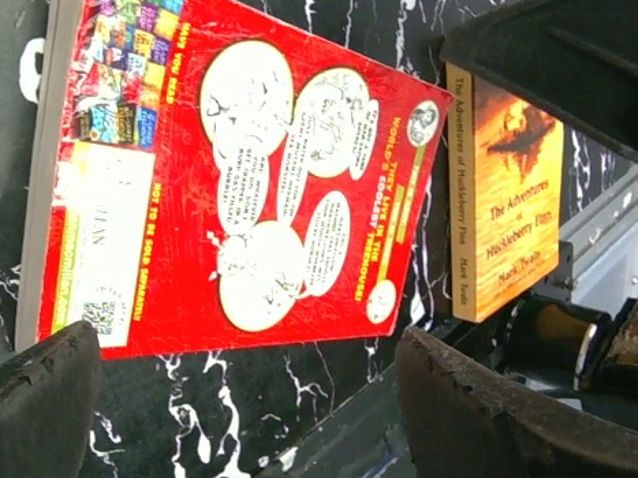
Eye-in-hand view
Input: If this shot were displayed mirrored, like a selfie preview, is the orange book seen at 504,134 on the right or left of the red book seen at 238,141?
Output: Left.
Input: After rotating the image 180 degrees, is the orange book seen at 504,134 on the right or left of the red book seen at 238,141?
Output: Left.
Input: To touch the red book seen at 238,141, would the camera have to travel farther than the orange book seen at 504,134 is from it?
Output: No.
